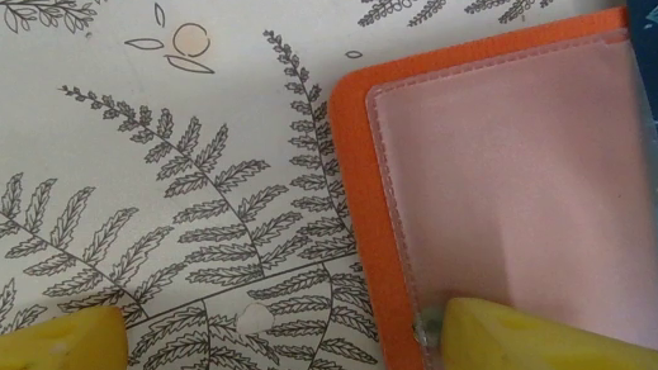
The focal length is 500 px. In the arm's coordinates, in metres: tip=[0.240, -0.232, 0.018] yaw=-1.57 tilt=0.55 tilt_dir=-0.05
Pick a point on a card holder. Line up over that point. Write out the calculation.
Card holder: at (495, 167)
Where the gripper would land: (284, 320)
Error right in the picture ~ 0.042 m
Error up in the picture ~ 0.030 m
Picture right, in the arm's axes = (cos(yaw), sin(yaw)) = (cos(-1.57), sin(-1.57)) = (0.001, -1.000)
Picture up, in the arm's axes = (-sin(yaw), cos(yaw)) = (1.000, 0.001)
Move = error right * picture right + error up * picture up = 0.042 * (0.001, -1.000) + 0.030 * (1.000, 0.001) = (0.030, -0.042) m
Target = tip + move = (0.240, -0.232) + (0.030, -0.042) = (0.270, -0.274) m
Distance to move = sqrt(0.030**2 + (-0.042)**2) = 0.052 m
Lined up before moving (within 0.02 m)? 0.052 >= 0.02, so no
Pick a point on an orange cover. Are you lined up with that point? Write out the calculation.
Orange cover: at (349, 100)
Where the gripper would land: (284, 320)
Error right in the picture ~ 0.013 m
Error up in the picture ~ 0.043 m
Picture right, in the arm's axes = (cos(yaw), sin(yaw)) = (cos(-1.57), sin(-1.57)) = (0.001, -1.000)
Picture up, in the arm's axes = (-sin(yaw), cos(yaw)) = (1.000, 0.001)
Move = error right * picture right + error up * picture up = 0.013 * (0.001, -1.000) + 0.043 * (1.000, 0.001) = (0.043, -0.013) m
Target = tip + move = (0.240, -0.232) + (0.043, -0.013) = (0.283, -0.245) m
Distance to move = sqrt(0.043**2 + (-0.013)**2) = 0.045 m
Lined up (within 0.02 m)? 0.045 >= 0.02, so no
